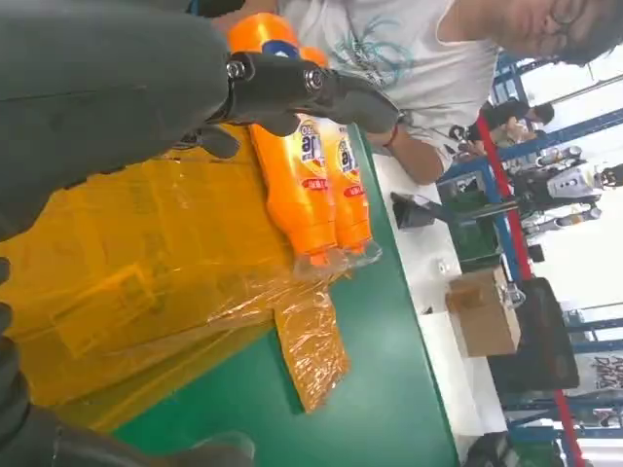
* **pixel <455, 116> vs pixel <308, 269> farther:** pixel <455, 116>
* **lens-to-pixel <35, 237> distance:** 24.8 cm
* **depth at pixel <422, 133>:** 101.1 cm
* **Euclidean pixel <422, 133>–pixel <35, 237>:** 91.2 cm
